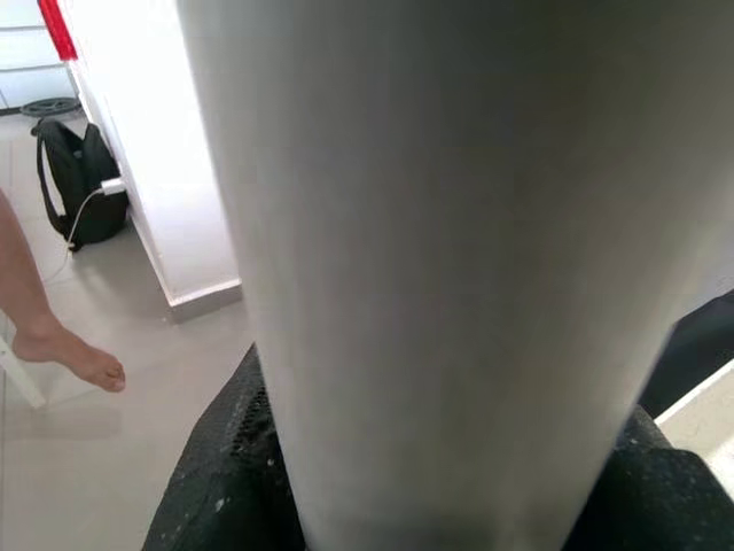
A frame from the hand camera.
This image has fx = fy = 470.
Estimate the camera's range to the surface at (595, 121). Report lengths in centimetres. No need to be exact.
4cm.
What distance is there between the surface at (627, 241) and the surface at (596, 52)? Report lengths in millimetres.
19mm.
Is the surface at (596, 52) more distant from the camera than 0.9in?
Yes.
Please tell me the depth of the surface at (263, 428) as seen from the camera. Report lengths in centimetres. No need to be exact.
6cm.
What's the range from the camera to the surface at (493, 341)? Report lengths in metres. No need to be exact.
0.05m.
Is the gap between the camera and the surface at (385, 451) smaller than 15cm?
Yes.
